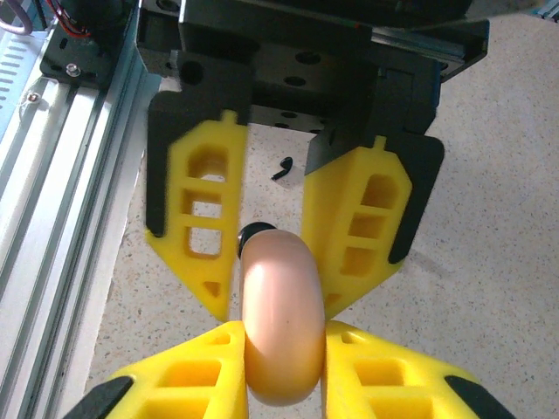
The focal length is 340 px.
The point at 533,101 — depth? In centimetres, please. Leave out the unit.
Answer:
53.4
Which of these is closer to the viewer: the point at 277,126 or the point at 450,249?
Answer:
point at 277,126
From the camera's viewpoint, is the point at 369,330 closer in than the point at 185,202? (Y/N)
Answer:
N
